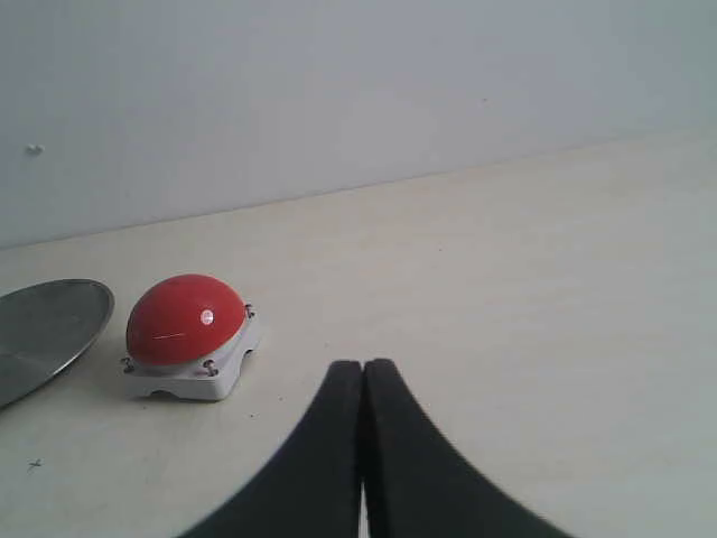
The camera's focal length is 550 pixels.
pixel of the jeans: Can't see any jeans
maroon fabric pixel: No maroon fabric visible
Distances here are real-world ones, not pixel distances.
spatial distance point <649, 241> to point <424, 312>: 20.9 cm
